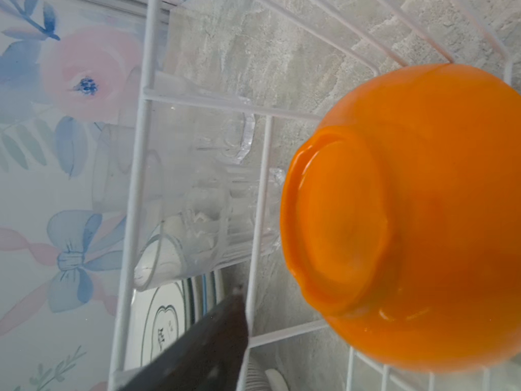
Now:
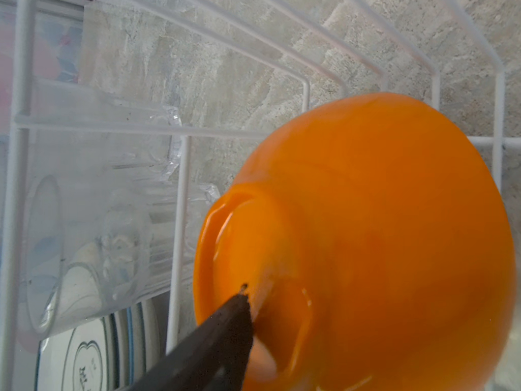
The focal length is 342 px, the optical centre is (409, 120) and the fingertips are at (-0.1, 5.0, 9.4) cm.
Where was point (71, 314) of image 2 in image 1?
[164, 273]
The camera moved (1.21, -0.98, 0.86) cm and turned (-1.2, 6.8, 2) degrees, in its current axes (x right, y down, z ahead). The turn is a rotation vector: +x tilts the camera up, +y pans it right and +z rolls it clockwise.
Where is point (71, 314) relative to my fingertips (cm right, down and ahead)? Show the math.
Same point in image 1: (164, 273)
Lens distortion: small
With the camera's turn undone = (164, 273) rotated by (1.2, -6.8, -2) degrees = (106, 289)
Parallax in x = 106 − 71 = 35 px
Pixels from centre = 106 − 409 = -303 px
Depth = (focal length × move right − pixels from centre × move ahead) / parallax = (342 × 1.21 − (-303) × 0.86) / 35 = (413.82 − (-260.58)) / 35 = 674.4 / 35 = 19.3 cm
Right of the camera ≈ -19.1 cm
Down from the camera ≈ 10.3 cm
From the fingertips = (right, down, depth) − fingertips = (-19.1, 10.3, 19.3) − (-0.1, 5.0, 9.4) = (-19.0, 5.3, 9.9) cm
Between the fingers? no
